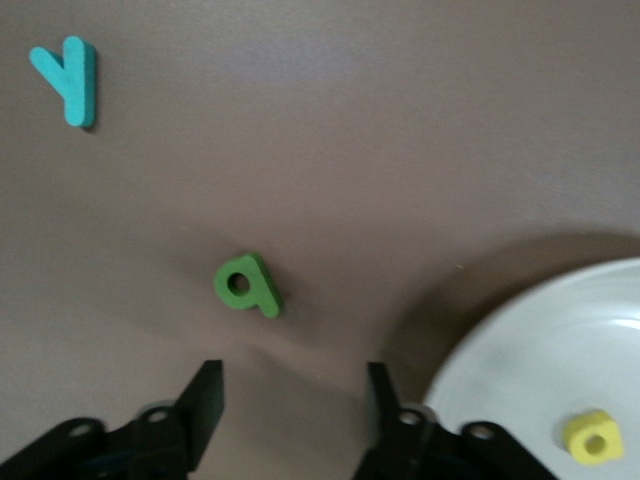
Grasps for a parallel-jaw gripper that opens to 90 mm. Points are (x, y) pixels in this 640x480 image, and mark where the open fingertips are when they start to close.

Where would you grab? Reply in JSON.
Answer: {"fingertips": [[197, 259], [300, 317]]}

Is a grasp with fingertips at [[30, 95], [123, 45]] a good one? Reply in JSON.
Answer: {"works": true}

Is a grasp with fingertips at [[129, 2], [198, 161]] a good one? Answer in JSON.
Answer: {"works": false, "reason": "misses"}

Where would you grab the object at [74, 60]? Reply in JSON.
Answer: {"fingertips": [[39, 135], [112, 13]]}

